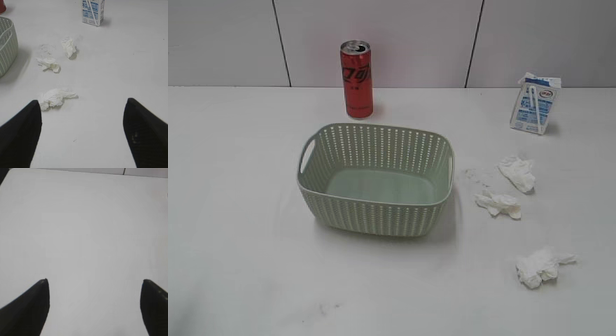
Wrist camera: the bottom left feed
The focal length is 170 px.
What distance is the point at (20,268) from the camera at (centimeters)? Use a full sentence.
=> From where the picture was taken, the point at (20,268) is about 38.4 cm away.
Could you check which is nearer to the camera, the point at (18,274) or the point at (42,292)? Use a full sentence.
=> Measured from the camera, the closer of the point at (18,274) and the point at (42,292) is the point at (42,292).
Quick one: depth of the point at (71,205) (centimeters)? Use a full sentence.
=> The camera sees the point at (71,205) at a depth of 49.1 cm.
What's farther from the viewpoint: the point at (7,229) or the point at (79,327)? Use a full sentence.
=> Between the point at (79,327) and the point at (7,229), the one that lies farther from the camera is the point at (7,229).
